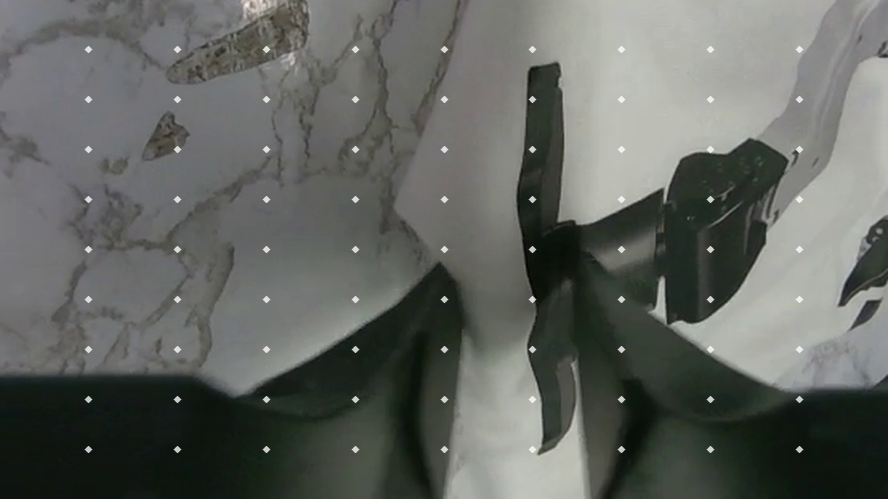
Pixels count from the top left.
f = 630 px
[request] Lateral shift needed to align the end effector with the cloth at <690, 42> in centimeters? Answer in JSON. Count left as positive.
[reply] {"left_cm": -3.9}
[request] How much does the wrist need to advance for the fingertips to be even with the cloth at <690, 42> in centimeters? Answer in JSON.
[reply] {"estimate_cm": 3.4}
